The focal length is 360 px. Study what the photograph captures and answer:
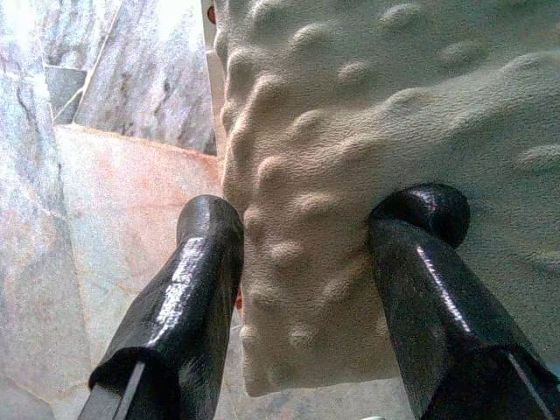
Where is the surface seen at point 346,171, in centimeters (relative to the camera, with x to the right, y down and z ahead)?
(1.7, -1.1, 9.8)

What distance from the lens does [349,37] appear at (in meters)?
0.10

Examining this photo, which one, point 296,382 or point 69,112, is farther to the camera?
point 69,112

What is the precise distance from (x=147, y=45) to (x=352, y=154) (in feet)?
1.83

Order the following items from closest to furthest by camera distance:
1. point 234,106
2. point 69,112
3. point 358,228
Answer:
point 358,228, point 234,106, point 69,112

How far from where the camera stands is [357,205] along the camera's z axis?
98 millimetres

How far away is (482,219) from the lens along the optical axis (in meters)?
0.09

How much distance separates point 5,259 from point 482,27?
66.1 centimetres

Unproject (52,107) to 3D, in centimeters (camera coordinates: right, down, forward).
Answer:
(-37.7, -17.1, 57.4)

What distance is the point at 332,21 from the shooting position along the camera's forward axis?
0.11 metres

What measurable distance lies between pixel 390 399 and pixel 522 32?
0.40 metres

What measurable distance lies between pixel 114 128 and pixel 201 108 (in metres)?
0.15

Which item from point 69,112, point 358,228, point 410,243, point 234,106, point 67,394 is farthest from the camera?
point 69,112

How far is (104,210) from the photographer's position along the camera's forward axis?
1.670 ft

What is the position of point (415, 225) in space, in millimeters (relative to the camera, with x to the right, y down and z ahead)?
(32, 3, 88)

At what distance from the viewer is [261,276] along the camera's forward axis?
4.30 inches

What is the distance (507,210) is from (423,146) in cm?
2.7

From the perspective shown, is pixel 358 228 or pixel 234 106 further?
pixel 234 106

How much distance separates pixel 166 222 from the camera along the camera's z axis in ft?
1.56

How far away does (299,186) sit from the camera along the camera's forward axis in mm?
105

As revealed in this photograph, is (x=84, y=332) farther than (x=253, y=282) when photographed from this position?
Yes

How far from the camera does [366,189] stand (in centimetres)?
9.7
